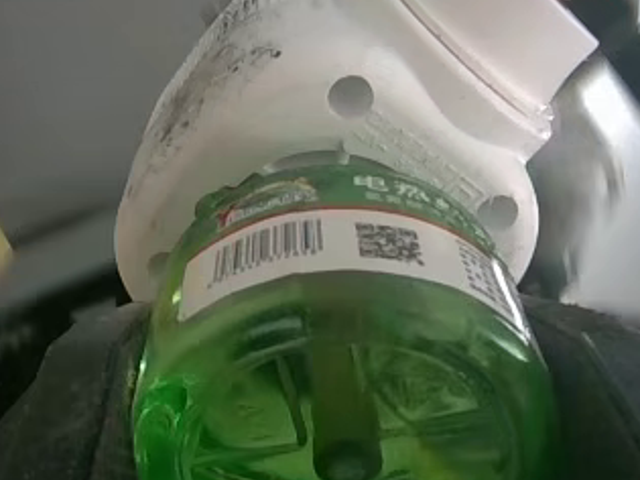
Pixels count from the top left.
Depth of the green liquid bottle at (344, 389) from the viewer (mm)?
76 millimeters
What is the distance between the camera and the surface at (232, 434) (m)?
0.079 meters
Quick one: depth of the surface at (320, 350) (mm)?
74 millimeters
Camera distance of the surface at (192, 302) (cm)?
7.8 centimeters
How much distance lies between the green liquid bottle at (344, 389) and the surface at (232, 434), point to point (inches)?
0.5 inches
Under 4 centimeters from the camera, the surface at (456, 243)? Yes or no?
No
